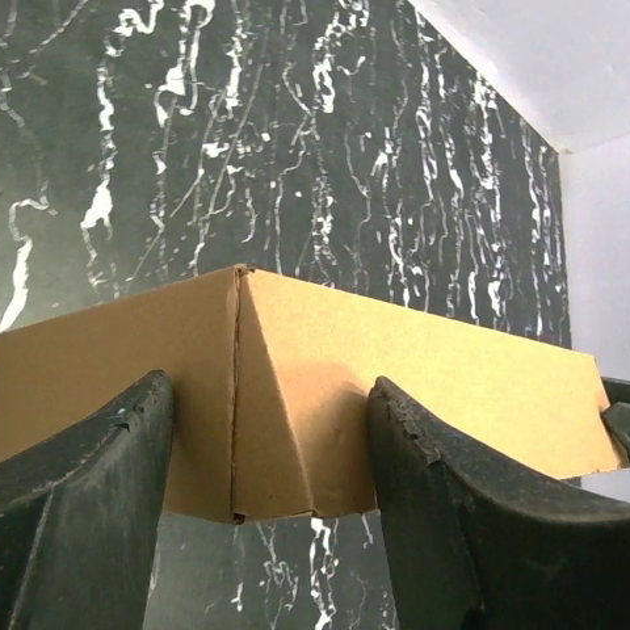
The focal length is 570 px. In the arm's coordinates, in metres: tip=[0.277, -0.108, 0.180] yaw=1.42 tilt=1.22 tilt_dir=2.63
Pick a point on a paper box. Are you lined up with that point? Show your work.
Paper box: at (273, 347)
Where the gripper would land if lowered vertically: (268, 387)
Gap right in the picture ≈ -0.011 m
Gap up in the picture ≈ 0.007 m
Picture right, in the arm's axes = (cos(yaw), sin(yaw)) = (cos(1.42), sin(1.42)) = (0.150, 0.989)
Picture up, in the arm's axes = (-sin(yaw), cos(yaw)) = (-0.989, 0.150)
Move = gap right * picture right + gap up * picture up = -0.011 * (0.150, 0.989) + 0.007 * (-0.989, 0.150) = (-0.009, -0.010) m
New position = tip + move = (0.277, -0.108) + (-0.009, -0.010) = (0.268, -0.118) m
Distance to move = sqrt((-0.009)^2 + (-0.010)^2) = 0.013 m
Lined up (within 0.02 m)? 0.013 < 0.02, so yes
